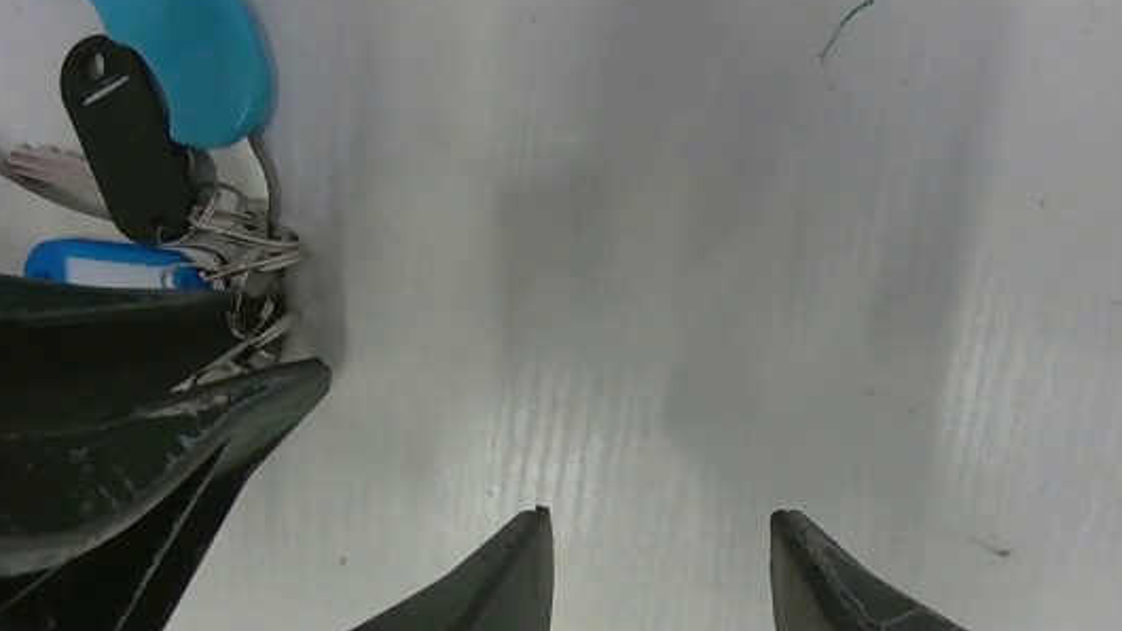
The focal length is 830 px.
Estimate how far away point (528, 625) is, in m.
0.124
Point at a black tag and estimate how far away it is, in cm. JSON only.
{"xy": [109, 92], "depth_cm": 18.4}
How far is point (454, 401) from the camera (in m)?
0.193
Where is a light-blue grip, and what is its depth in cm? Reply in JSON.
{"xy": [166, 1], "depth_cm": 17.6}
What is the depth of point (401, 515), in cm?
20.4
